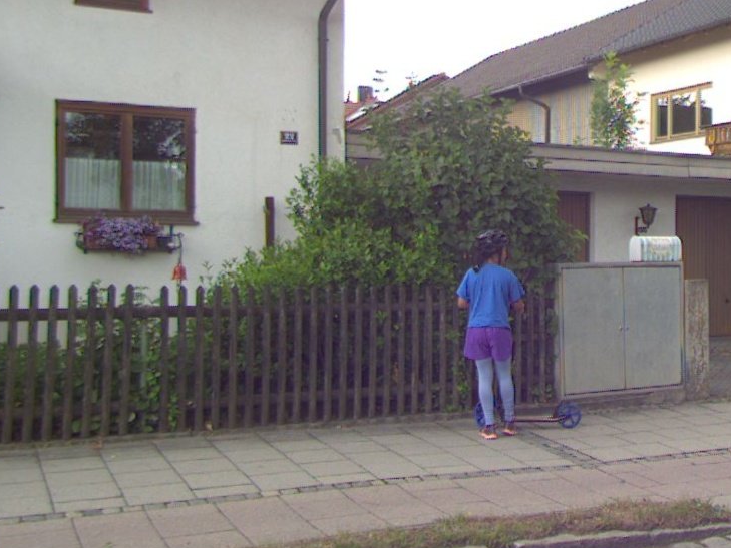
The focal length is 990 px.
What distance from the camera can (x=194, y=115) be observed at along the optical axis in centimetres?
1169

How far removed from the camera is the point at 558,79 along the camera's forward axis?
30.4 metres

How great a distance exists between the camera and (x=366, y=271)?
25.9ft

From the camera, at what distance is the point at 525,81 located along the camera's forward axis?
106 feet

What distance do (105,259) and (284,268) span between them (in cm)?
439

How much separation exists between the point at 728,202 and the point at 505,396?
1029cm

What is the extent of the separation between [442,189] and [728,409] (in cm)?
301

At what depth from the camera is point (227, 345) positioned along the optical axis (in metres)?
8.05

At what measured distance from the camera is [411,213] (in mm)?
8104

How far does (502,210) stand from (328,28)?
491cm

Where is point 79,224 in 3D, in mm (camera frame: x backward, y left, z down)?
(-11078, 2968, -516)

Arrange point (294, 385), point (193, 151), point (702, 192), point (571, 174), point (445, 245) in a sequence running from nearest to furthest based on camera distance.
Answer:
point (294, 385) → point (445, 245) → point (193, 151) → point (571, 174) → point (702, 192)

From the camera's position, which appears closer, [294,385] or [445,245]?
[294,385]

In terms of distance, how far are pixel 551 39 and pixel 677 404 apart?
29.3 meters

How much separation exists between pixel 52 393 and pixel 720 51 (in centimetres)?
2030

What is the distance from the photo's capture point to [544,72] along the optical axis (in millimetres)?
31071

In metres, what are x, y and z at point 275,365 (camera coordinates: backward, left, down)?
(-7.61, 0.65, 0.65)

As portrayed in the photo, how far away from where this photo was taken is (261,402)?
7787mm

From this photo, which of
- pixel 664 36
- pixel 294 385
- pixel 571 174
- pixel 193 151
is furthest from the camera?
pixel 664 36

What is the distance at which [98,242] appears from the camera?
37.1 ft

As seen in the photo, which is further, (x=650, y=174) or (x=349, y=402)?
(x=650, y=174)

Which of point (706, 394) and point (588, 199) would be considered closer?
point (706, 394)

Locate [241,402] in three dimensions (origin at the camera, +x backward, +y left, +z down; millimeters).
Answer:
(-7727, 901, 926)
